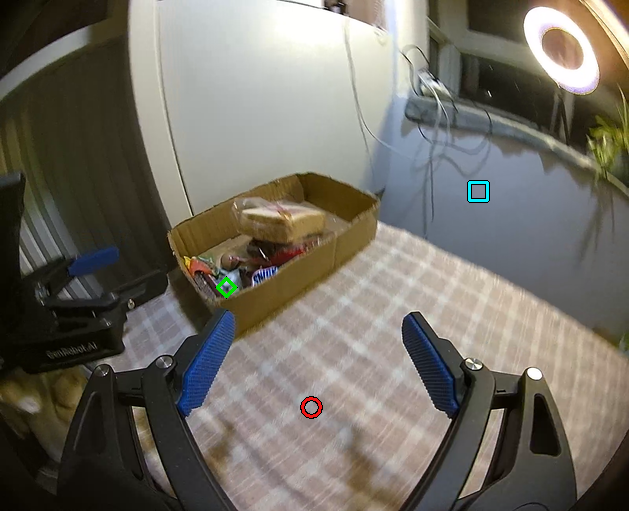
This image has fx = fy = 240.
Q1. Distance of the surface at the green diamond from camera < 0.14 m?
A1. no

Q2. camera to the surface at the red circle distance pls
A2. 0.18 m

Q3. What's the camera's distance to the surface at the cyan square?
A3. 0.57 m

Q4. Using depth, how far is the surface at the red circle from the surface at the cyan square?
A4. 0.68 m

